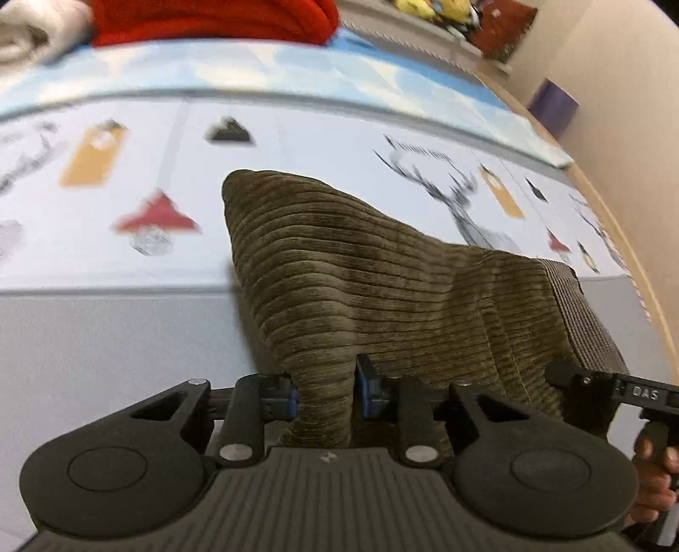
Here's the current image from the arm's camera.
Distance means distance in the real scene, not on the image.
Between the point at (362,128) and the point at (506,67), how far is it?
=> 127 cm
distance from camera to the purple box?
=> 97 cm
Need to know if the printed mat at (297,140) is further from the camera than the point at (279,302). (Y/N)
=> Y
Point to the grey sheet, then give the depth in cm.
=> (106,340), 18 cm
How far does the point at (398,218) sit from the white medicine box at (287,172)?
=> no white medicine box visible
